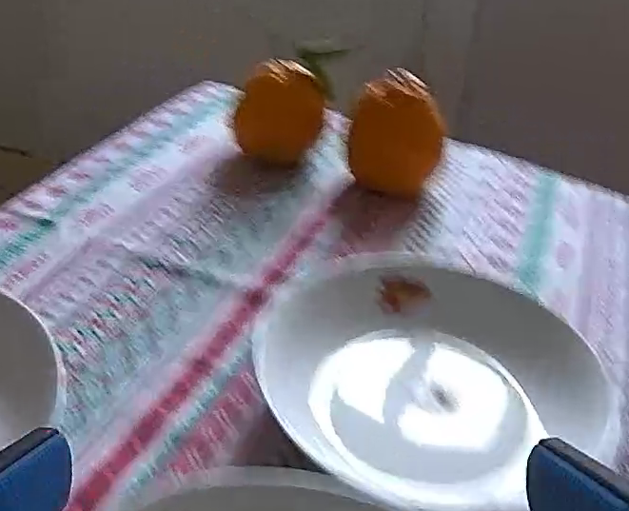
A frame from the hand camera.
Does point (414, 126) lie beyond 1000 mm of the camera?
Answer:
No
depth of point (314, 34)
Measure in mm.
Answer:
1167 mm
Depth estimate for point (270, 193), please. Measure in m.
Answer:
0.522 m
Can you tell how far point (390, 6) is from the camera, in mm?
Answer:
1101 mm
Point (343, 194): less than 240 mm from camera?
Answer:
No
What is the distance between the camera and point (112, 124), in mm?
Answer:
1389 mm
